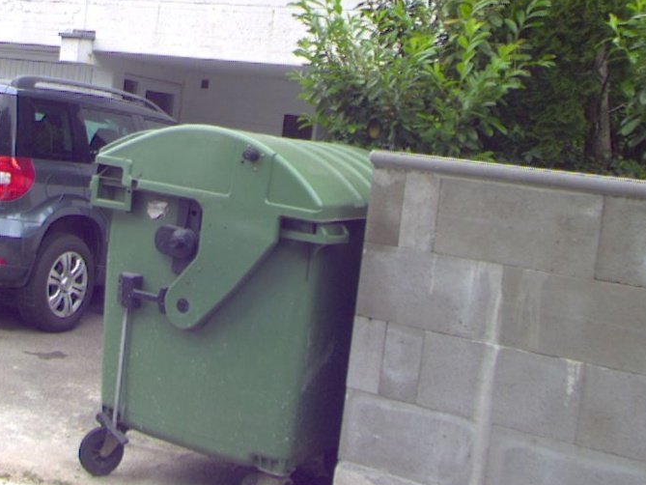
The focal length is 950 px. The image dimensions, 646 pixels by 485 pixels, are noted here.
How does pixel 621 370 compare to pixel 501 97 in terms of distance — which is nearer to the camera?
pixel 621 370

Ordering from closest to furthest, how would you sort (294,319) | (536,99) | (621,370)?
(621,370) < (294,319) < (536,99)

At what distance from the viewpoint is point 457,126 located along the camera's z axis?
475cm

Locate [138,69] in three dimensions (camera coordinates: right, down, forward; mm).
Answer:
(-2168, -1960, 10974)

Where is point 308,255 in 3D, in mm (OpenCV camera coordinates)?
(-63, 43, 3496)

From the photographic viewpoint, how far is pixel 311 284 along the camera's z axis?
3509mm

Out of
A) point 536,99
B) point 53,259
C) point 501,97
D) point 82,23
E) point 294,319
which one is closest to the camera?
point 294,319

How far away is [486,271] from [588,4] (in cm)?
220

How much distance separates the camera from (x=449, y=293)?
3.34 meters

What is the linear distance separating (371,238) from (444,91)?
177 cm

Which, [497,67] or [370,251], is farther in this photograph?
[497,67]

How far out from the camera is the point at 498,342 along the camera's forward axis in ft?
10.9

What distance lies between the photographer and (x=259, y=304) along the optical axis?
355cm

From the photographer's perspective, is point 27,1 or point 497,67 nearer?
point 497,67

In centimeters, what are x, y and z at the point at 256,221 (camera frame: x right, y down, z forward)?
(-25, -7, 345)

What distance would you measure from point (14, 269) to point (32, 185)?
53 centimetres

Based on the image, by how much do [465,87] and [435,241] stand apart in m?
1.84

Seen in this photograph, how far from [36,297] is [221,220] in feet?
9.92

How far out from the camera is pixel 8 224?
591 centimetres

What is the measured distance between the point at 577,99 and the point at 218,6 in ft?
17.2

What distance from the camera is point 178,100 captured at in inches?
477

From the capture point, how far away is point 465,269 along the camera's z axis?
3.32 m

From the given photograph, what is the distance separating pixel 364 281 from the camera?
3.39 metres
